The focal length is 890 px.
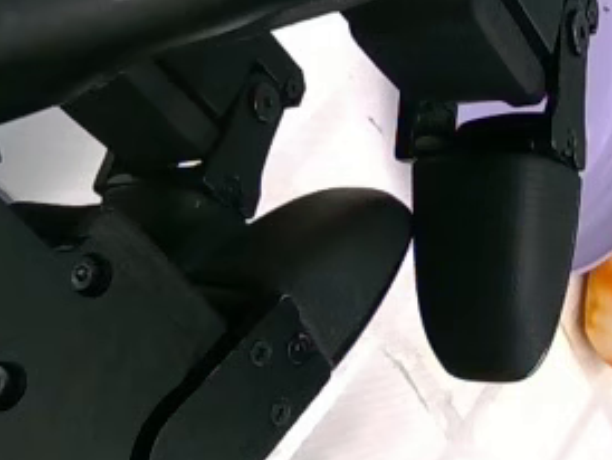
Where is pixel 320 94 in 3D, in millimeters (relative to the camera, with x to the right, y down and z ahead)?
(6, -48, 318)

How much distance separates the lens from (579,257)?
16.78 inches

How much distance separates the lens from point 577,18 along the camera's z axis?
0.142 meters

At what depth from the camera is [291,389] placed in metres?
0.120

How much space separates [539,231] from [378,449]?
0.267 meters

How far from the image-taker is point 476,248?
5.26 inches

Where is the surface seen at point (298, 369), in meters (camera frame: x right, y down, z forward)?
(-0.001, 0.019, 0.121)

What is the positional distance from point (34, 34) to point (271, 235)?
0.070 metres

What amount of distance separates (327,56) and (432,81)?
184 millimetres

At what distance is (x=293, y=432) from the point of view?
351mm

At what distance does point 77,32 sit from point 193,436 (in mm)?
59

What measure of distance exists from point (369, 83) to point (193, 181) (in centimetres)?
21.1

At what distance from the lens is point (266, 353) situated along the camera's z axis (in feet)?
0.385

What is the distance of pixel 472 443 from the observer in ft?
1.406

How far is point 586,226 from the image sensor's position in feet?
1.414

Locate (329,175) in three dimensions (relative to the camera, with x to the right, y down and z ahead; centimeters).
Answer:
(0.9, -2.0, 32.9)

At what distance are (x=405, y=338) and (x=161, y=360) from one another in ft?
0.928

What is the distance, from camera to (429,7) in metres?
0.122
